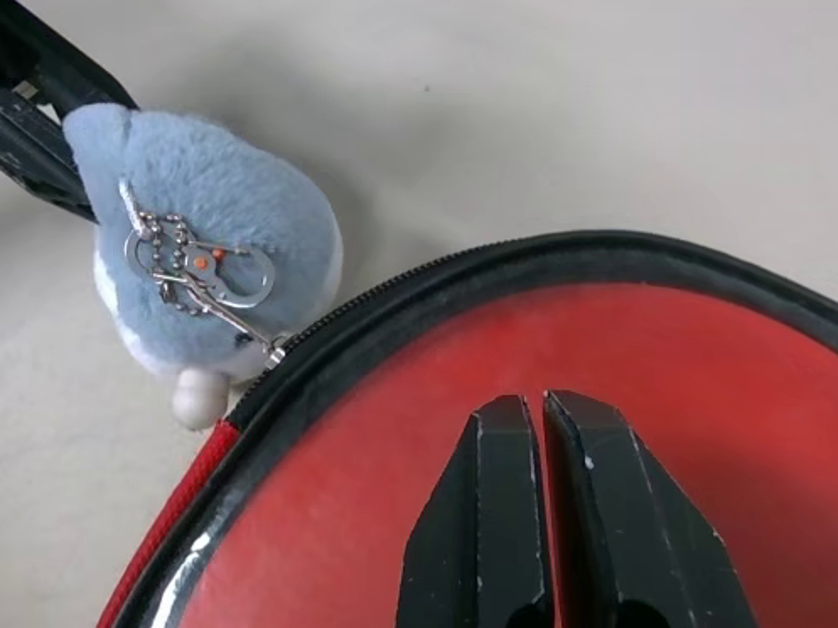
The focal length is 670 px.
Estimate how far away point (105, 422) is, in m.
0.206
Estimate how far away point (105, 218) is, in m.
0.140
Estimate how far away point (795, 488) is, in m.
0.129
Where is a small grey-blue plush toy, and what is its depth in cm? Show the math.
Position in the image: (218, 255)
Edge pixels: (102, 297), (286, 162)
Size in the image = sqrt((286 - 102)^2 + (297 - 162)^2) = 228 px
Real size ≈ 5.0 cm
Depth = focal length * real size / size in the image = 670 * 5.0 / 228 = 14.7 cm
